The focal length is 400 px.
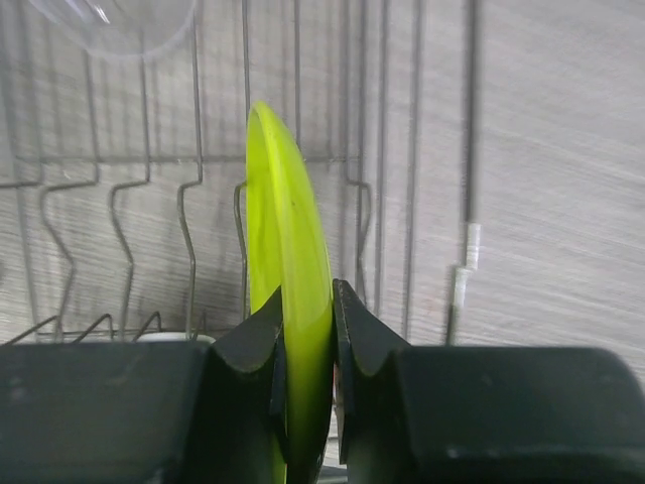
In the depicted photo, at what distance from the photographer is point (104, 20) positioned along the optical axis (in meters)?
0.24

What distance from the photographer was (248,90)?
10.15 inches

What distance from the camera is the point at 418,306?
0.30 metres

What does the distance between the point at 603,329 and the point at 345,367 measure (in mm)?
341

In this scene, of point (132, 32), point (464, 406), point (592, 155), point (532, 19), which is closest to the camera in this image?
point (464, 406)

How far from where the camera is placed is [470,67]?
10.76 inches

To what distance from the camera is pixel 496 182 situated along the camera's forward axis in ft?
0.95

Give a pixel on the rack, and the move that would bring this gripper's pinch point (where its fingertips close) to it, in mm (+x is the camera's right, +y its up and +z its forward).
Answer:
(469, 202), offset (110, 47, 141)

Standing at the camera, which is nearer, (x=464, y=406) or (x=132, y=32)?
(x=464, y=406)

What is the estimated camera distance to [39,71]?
24.0cm

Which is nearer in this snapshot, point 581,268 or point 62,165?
point 62,165

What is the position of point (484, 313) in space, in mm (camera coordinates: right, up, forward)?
(125, -56, 307)

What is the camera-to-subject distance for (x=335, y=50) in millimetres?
260

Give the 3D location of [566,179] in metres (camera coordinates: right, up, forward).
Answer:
(0.185, 0.047, 0.297)

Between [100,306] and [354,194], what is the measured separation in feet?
0.63

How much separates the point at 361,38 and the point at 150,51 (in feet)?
0.45

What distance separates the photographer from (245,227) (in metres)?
0.27

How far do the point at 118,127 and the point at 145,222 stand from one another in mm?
63
